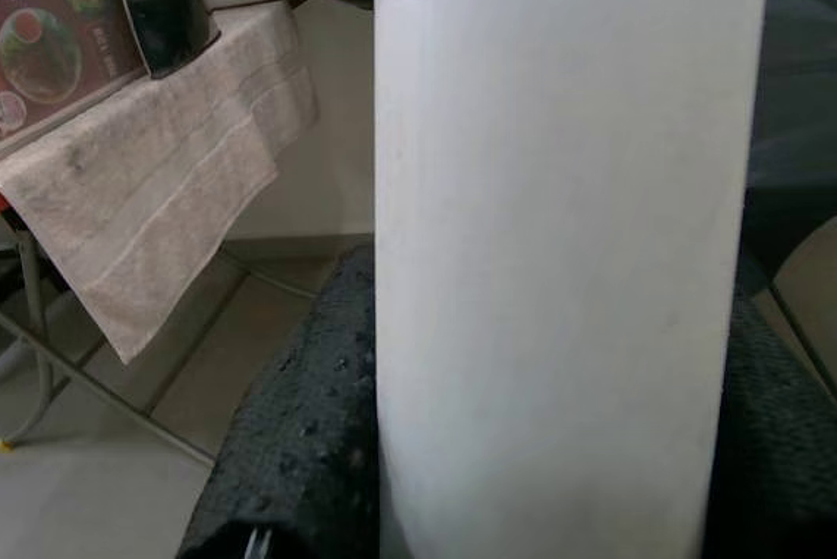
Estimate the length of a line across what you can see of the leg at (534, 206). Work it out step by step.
True size ≈ 3.7 cm
Opposite edges: (375, 206), (742, 206)
Size in the image = 742 - 375 = 367 px
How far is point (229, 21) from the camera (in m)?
0.877
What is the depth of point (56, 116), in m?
0.570
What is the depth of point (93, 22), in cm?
61.3
